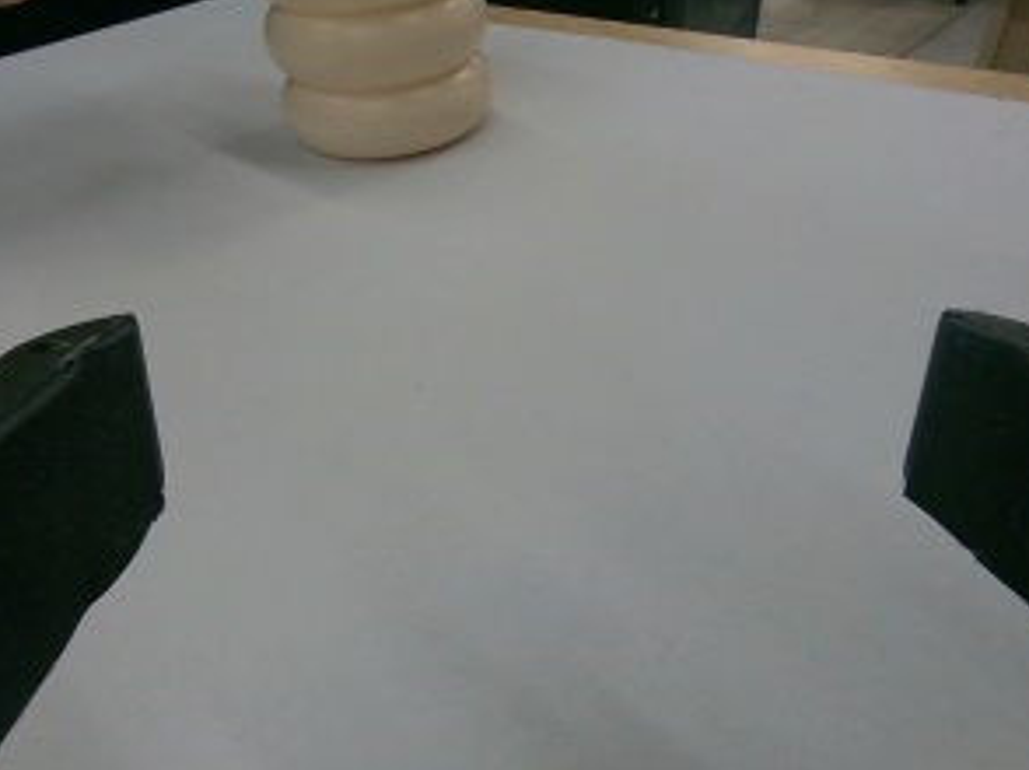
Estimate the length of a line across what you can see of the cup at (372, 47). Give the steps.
Physical size ≈ 9.3 cm
Opposite edges: (271, 47), (481, 47)
Apparent size = 481 − 271 = 210 px
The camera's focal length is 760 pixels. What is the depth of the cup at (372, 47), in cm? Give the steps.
Depth = focal length × physical size ÷ apparent size = 760 × 9.3 ÷ 210 = 33.7 cm
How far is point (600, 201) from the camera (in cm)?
30.3
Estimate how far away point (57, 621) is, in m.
0.071
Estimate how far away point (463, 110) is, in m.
0.350
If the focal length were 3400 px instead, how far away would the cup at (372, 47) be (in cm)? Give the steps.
Depth = focal length × physical size ÷ apparent size = 3400 × 9.3 ÷ 210 = 150.6 cm
